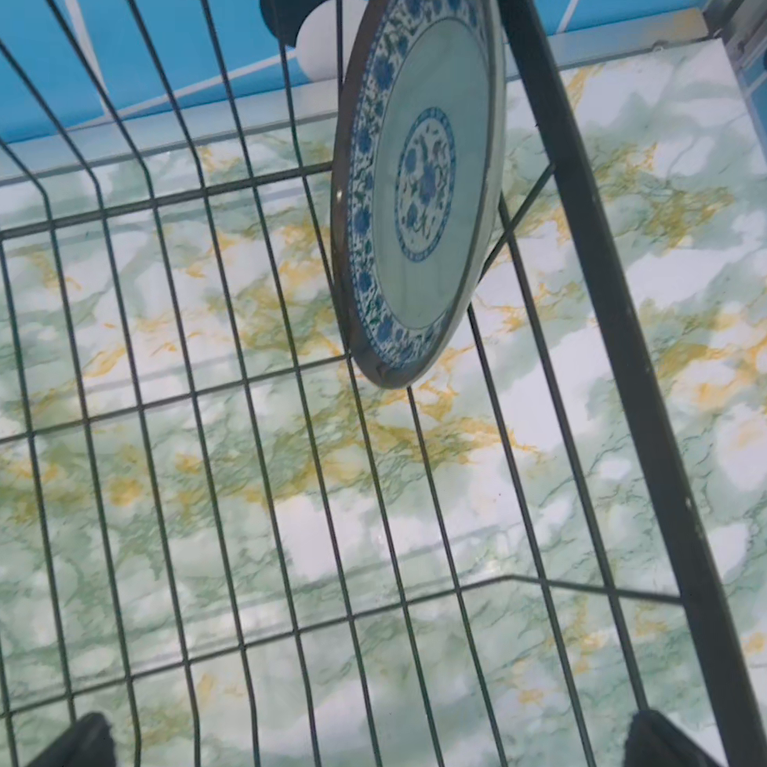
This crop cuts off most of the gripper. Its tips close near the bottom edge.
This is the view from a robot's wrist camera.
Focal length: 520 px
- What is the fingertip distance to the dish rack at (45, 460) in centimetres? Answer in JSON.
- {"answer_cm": 24.1}
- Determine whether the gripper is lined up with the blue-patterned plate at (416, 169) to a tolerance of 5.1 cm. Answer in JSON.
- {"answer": false}
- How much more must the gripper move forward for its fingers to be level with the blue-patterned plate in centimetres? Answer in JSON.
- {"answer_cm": 18.2}
